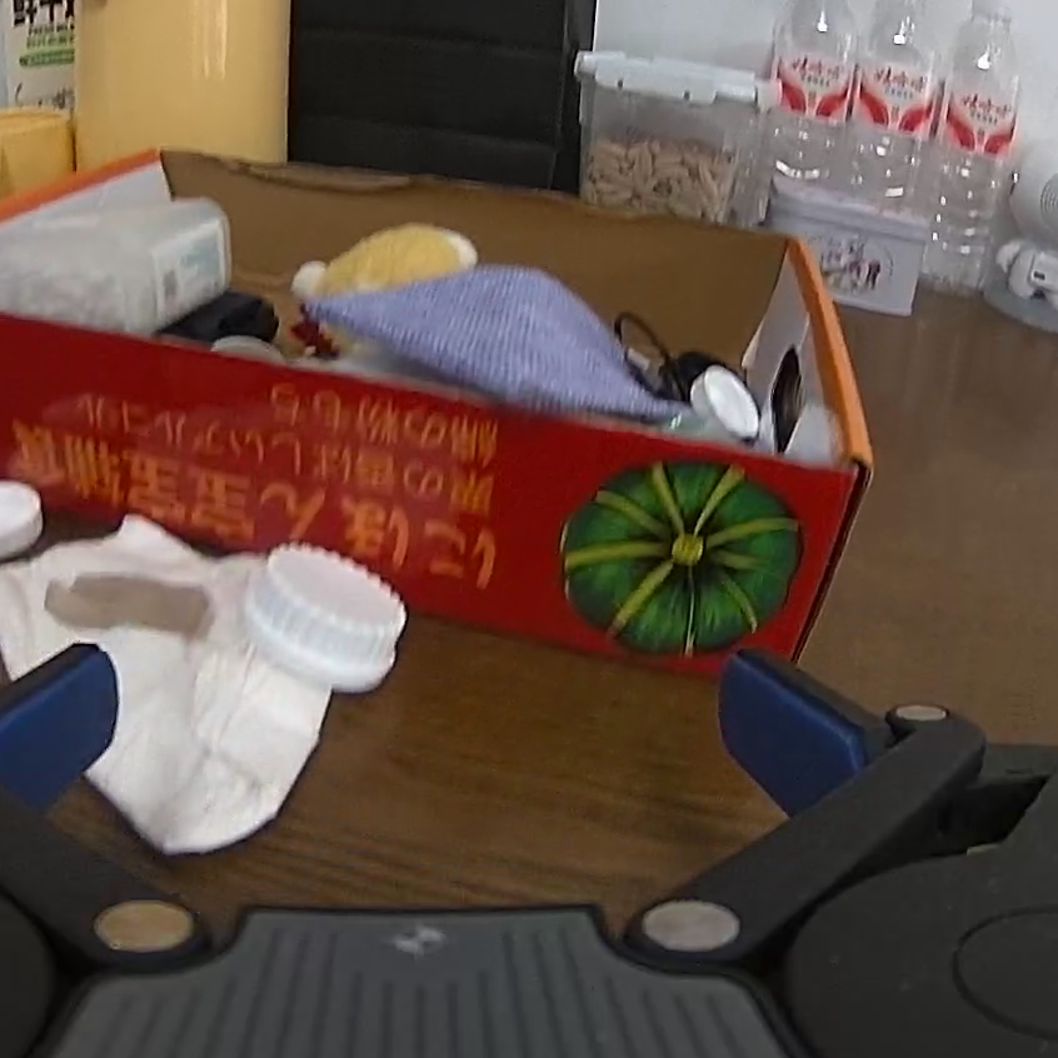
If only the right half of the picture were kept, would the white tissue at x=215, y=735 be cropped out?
yes
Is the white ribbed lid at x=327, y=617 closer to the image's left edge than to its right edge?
yes
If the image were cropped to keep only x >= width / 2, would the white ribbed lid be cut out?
yes
